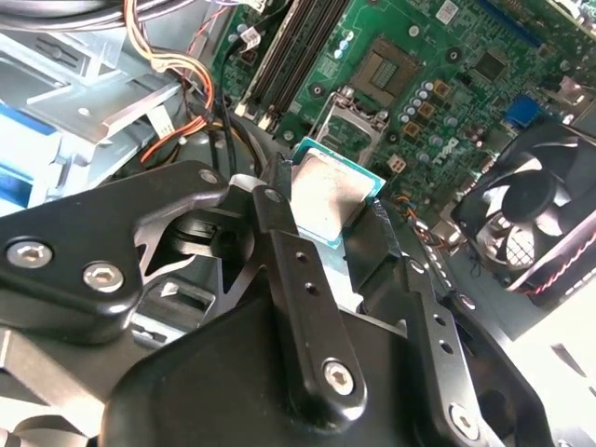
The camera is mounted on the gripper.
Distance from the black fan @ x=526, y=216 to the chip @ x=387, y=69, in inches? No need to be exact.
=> ~6 inches
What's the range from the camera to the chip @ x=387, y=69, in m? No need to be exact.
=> ~0.28 meters
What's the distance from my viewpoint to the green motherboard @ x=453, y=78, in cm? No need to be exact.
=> ~29 centimeters
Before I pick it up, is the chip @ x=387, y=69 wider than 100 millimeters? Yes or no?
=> no
